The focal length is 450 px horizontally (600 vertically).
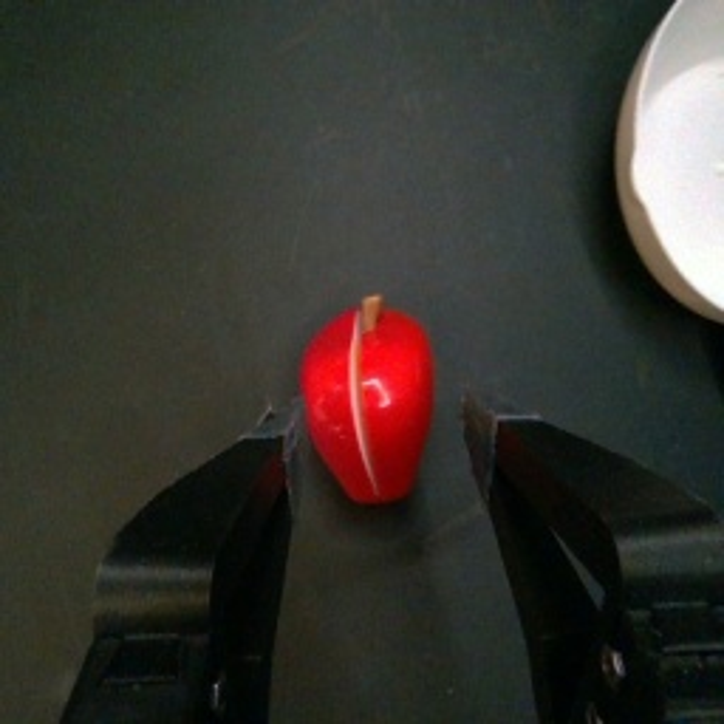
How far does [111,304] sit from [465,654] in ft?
0.67

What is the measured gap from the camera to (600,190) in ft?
0.71

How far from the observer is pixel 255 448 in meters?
0.11

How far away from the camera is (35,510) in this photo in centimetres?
20.4

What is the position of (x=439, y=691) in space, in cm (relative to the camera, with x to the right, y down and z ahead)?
(3.3, 11.0, 19.5)

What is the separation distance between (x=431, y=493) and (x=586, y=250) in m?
0.12

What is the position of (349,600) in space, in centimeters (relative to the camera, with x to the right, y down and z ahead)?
(-0.7, 8.1, 19.8)

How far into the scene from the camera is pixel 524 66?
0.731 feet

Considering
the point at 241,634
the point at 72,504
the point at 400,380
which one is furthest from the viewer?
the point at 72,504

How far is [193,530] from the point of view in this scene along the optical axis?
0.08 metres

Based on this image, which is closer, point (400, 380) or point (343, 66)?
point (400, 380)

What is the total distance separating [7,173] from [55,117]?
3.1cm

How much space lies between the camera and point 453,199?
216mm

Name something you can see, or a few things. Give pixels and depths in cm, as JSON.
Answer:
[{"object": "apple", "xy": [369, 400], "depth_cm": 16.3}]

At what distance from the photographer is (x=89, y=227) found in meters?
0.22

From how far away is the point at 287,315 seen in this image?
0.694 feet

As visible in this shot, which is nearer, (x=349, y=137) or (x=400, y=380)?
(x=400, y=380)

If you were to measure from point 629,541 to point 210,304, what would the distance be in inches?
7.37
